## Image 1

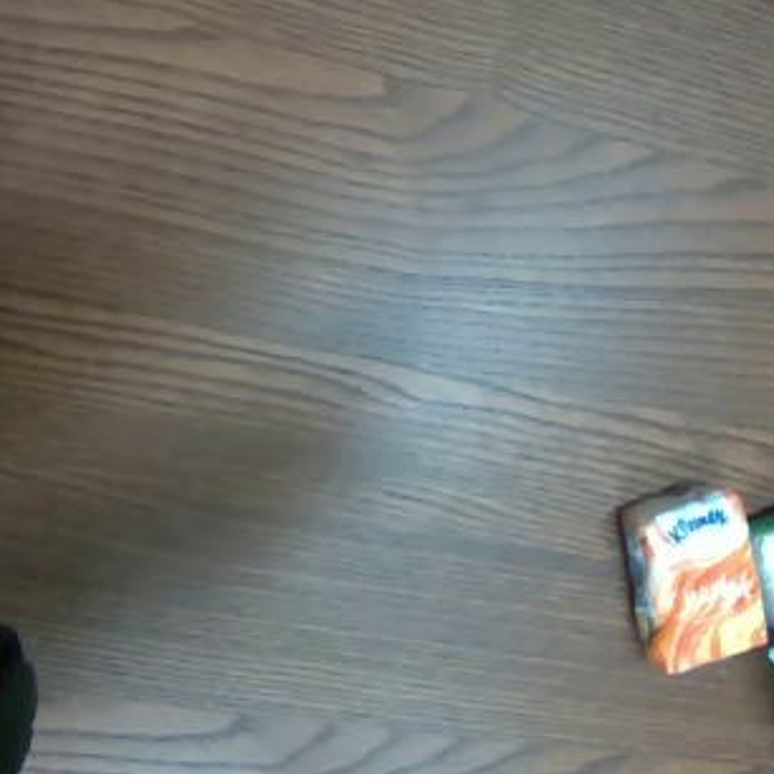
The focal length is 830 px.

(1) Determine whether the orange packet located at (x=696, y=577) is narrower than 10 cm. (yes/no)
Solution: Yes.
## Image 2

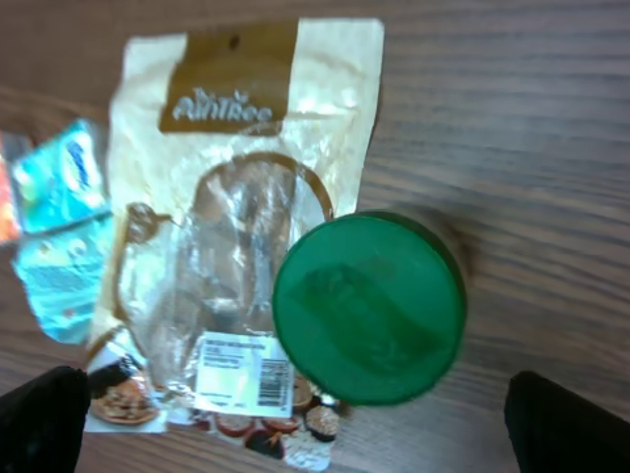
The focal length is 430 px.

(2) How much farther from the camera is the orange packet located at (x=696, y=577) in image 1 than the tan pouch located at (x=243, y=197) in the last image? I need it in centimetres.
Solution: 14.4 cm.
